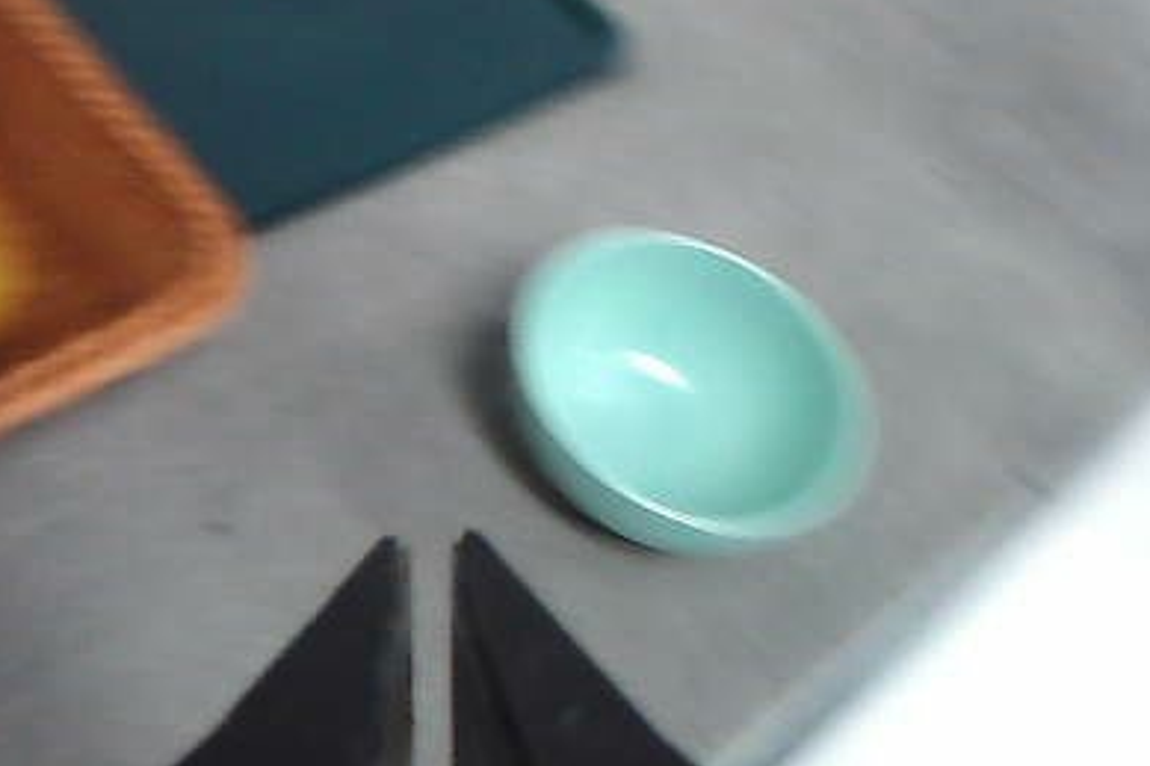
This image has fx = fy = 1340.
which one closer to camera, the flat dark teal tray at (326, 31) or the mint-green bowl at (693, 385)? The mint-green bowl
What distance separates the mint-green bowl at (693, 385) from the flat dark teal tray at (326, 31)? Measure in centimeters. 22.8 cm
